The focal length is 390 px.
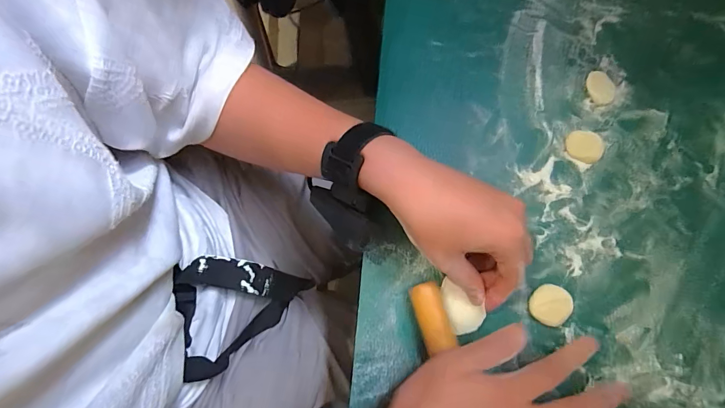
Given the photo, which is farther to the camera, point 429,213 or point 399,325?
point 399,325

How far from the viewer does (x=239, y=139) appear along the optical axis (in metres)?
0.363

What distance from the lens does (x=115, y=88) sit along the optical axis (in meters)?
0.256

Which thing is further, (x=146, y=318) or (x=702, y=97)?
(x=702, y=97)

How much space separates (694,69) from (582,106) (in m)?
0.133

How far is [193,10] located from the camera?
0.318 metres

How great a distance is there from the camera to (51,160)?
0.203 m

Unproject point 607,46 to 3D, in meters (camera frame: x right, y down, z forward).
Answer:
(0.264, -0.169, 0.400)

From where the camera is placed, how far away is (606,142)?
0.373 m

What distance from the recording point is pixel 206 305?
0.386 meters

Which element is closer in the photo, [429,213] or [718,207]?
[429,213]

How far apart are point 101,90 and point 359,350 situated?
27.5cm

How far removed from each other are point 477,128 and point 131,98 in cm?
30.1

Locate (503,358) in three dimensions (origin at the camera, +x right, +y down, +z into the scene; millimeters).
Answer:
(105, 115, 288)

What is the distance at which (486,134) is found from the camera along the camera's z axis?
0.387m

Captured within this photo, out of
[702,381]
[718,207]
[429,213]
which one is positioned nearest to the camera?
[429,213]

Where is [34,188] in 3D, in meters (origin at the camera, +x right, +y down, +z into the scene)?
(-0.157, -0.008, 0.192)

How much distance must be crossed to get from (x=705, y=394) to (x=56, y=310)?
1.573ft

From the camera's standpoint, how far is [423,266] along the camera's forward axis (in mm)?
356

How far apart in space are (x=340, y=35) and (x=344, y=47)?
0.045 metres

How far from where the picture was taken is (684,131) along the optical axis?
372 millimetres

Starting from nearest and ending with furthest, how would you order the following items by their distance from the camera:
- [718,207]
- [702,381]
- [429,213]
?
[429,213], [702,381], [718,207]

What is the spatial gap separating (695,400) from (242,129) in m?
0.449
